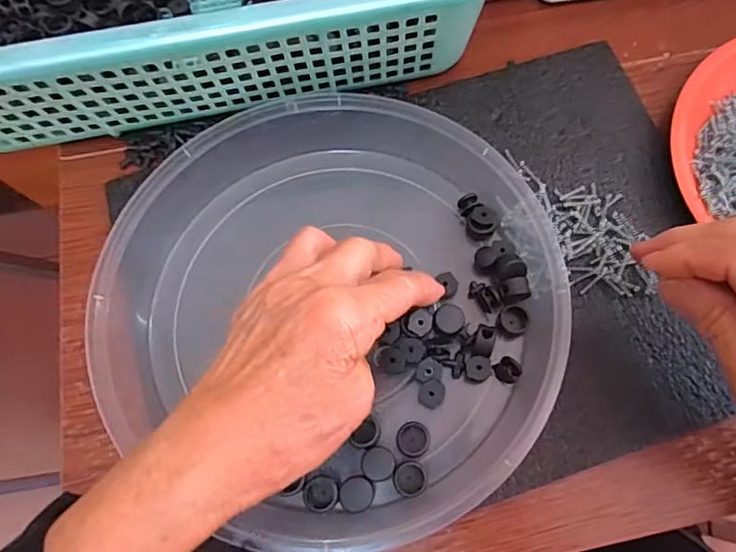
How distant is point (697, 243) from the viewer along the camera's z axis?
21.4 centimetres

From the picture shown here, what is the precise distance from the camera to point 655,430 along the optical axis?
0.268m

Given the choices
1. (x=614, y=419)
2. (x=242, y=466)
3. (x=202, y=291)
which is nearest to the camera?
(x=242, y=466)

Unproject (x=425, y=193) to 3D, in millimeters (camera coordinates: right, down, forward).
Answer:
(36, -50, 327)

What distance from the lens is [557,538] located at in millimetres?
262

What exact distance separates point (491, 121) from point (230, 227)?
0.575 ft

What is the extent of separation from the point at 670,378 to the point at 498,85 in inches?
8.25

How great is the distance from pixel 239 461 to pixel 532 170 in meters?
0.237

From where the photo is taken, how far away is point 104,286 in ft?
0.925

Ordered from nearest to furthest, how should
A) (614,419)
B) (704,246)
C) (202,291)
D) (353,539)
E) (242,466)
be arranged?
(242,466), (704,246), (353,539), (614,419), (202,291)

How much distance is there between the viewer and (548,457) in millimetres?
269

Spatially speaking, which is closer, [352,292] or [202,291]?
[352,292]

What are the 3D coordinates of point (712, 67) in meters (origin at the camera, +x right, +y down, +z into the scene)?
(0.213, -0.129, 0.314)

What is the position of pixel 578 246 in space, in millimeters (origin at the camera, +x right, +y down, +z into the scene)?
(123, -17, 302)

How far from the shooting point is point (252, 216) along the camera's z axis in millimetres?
334

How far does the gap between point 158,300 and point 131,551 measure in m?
0.160

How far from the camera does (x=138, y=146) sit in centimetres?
35.9

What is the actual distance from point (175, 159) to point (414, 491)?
8.55 inches

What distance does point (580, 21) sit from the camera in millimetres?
372

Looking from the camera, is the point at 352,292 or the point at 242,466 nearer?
the point at 242,466

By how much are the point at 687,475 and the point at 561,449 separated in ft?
0.242

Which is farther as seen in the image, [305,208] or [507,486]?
[305,208]

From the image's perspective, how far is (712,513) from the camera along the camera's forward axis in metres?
0.263
